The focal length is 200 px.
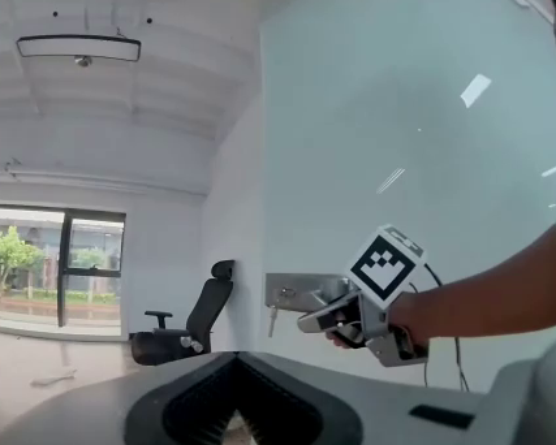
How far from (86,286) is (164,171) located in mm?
1995

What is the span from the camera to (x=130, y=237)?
2106 mm

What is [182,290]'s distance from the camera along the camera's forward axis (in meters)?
2.316

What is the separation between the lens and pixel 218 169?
2288 millimetres

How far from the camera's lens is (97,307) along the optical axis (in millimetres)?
1797

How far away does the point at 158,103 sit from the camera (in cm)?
229.4

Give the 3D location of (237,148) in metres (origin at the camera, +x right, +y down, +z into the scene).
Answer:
(-0.367, -0.720, 1.852)

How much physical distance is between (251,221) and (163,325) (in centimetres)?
118.6

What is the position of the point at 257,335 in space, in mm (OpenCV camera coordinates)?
(-114, 742, 1166)

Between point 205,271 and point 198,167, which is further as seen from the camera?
point 198,167

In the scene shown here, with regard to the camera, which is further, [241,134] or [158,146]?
[158,146]

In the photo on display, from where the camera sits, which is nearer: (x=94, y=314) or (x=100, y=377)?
(x=100, y=377)

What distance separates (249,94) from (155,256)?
7.349ft

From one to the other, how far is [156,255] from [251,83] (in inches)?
92.17

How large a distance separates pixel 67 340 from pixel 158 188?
2376 millimetres

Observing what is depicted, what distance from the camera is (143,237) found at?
2.196 meters

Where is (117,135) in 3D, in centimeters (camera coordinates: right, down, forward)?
(-211.3, -130.5, 208.8)

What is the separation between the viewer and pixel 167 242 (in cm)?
234.9

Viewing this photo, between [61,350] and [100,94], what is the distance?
3360 mm

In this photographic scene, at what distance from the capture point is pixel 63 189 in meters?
1.695

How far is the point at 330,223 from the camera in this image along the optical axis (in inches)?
26.78
